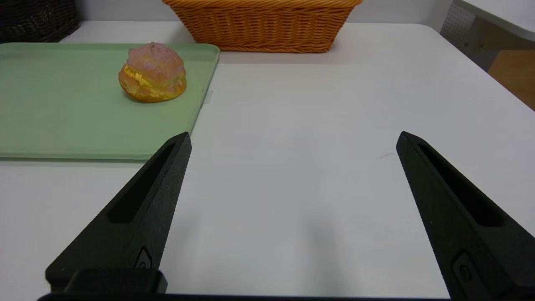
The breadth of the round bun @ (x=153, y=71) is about 7.8 centimetres.
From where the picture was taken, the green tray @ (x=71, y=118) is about 31.4 centimetres away.
